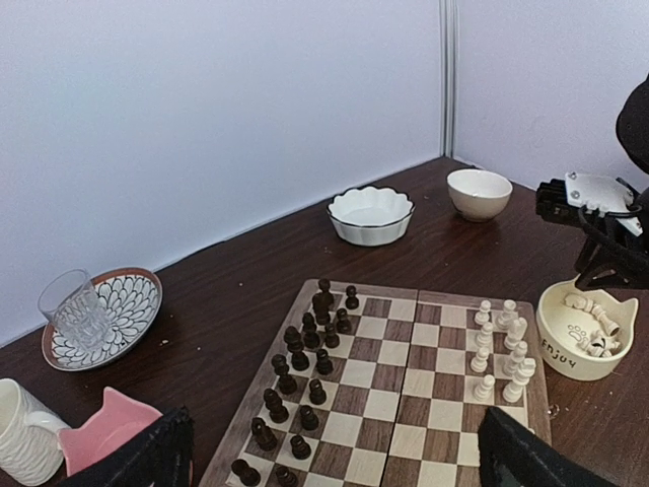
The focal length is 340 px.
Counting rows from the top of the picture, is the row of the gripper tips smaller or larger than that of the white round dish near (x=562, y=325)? Larger.
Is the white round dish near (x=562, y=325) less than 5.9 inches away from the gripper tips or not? No.
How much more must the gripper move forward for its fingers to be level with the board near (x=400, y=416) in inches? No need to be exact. 5
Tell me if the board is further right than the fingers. Yes.
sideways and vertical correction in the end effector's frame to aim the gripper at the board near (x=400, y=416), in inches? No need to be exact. 2 to the right; 6 down
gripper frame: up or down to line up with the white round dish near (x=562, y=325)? down
